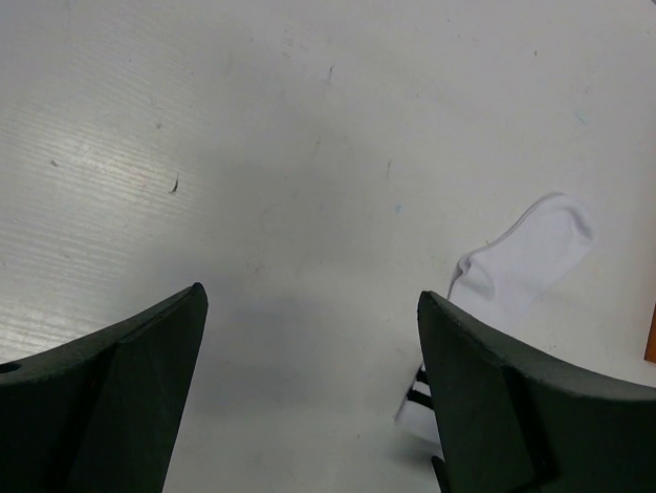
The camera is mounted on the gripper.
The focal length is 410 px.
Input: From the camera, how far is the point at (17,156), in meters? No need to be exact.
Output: Looks like 0.24 meters.
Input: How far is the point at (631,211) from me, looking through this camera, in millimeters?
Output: Around 470 millimeters.
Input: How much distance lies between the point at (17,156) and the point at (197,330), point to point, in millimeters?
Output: Just about 187 millimeters.
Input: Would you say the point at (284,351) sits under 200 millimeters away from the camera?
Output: no
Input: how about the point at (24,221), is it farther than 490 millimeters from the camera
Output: no
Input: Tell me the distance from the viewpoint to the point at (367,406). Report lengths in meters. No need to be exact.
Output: Maybe 0.34 meters.
